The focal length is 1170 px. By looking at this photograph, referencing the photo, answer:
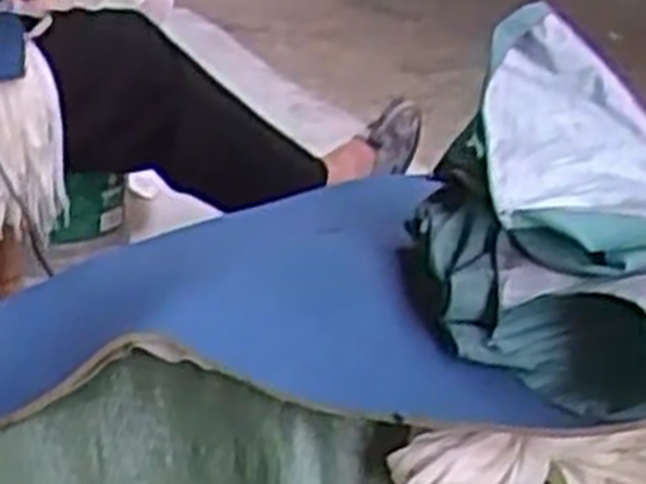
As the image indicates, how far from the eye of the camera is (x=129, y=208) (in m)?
1.57

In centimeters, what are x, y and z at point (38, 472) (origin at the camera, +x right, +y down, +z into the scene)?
(-20.8, 16.9, 83.5)

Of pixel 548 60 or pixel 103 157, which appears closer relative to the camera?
pixel 548 60

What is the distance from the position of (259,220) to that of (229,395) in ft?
0.74

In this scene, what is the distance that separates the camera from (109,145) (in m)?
1.36

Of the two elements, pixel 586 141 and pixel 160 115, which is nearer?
pixel 586 141

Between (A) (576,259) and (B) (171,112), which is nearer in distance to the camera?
(A) (576,259)

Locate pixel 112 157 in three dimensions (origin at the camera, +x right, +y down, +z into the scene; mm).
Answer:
(-250, -101, 1384)

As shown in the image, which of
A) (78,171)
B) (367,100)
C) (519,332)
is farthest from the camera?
(367,100)

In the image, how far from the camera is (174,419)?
2.771 ft

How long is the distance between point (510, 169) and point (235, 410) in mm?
257

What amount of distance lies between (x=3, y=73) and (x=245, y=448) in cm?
54.8

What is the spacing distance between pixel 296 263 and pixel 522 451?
10.11 inches

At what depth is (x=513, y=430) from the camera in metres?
0.75

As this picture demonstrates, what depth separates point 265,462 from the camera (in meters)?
0.79

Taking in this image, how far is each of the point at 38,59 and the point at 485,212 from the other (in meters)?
0.59

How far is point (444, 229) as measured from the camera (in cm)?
80.3

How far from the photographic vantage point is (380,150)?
1.64 meters

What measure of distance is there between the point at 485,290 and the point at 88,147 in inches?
27.19

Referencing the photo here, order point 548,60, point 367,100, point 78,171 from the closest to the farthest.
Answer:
point 548,60, point 78,171, point 367,100

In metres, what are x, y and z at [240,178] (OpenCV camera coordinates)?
(-0.106, -0.081, 1.494)

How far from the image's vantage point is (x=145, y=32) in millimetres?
1430

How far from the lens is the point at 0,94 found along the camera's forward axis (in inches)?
45.76
